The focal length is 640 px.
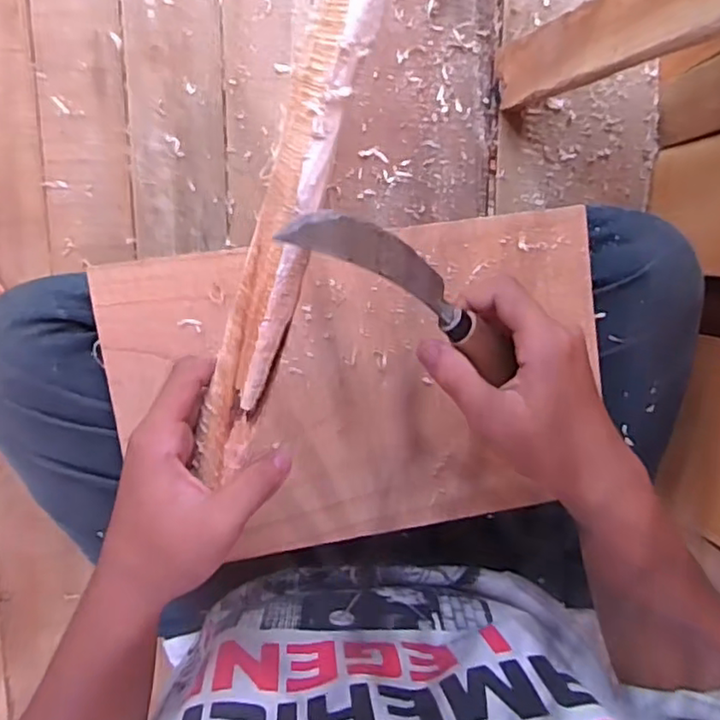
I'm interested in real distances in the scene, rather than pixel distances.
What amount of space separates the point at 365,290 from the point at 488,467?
0.151 metres

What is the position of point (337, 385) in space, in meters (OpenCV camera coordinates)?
(-0.015, 0.017, 0.429)

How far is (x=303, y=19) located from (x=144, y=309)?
369 mm

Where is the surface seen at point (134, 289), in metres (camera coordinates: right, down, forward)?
(-0.142, -0.044, 0.403)

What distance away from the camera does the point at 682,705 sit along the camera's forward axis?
36.9 cm

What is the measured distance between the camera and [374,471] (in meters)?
0.437

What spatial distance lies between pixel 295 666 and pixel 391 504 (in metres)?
0.118

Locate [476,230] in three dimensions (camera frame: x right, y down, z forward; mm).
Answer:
(78, -87, 430)

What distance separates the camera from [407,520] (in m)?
0.442

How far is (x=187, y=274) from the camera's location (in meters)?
0.412

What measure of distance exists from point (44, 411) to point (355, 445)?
20.7 centimetres

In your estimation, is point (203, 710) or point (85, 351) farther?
point (85, 351)

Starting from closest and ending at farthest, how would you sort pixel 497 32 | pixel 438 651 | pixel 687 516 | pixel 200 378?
pixel 200 378
pixel 438 651
pixel 687 516
pixel 497 32

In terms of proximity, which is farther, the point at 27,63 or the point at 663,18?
the point at 27,63

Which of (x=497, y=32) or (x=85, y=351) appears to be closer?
(x=85, y=351)

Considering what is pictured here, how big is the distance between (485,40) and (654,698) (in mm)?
568

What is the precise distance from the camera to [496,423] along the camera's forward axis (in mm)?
333

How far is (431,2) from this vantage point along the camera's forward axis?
0.614 meters

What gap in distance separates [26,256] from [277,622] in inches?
17.36

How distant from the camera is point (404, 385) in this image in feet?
1.440

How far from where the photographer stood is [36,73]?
60.8cm

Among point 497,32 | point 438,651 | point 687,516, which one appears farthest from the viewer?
point 497,32

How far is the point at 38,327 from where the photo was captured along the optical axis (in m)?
0.419
